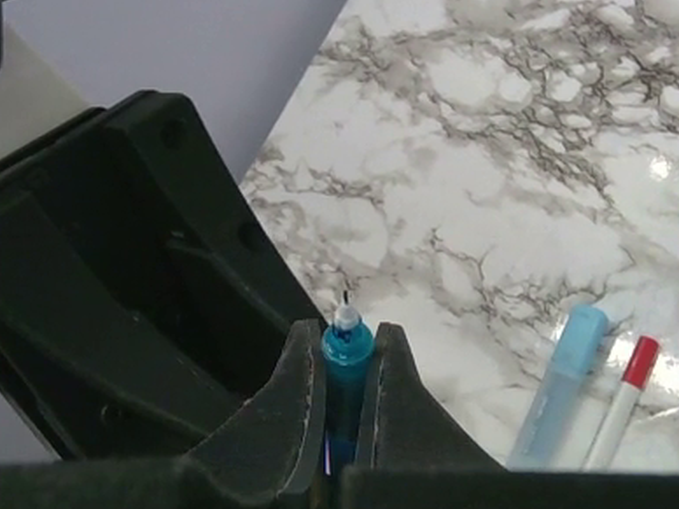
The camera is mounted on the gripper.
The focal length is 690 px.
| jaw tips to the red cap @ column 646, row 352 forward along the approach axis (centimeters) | 13.4 |
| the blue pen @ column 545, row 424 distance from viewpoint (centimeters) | 41.7 |
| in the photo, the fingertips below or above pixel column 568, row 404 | above |
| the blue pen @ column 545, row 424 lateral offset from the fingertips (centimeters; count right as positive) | 10.5 |
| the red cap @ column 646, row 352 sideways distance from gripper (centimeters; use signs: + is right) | 16.3 |
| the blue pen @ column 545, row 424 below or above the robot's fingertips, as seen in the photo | below |
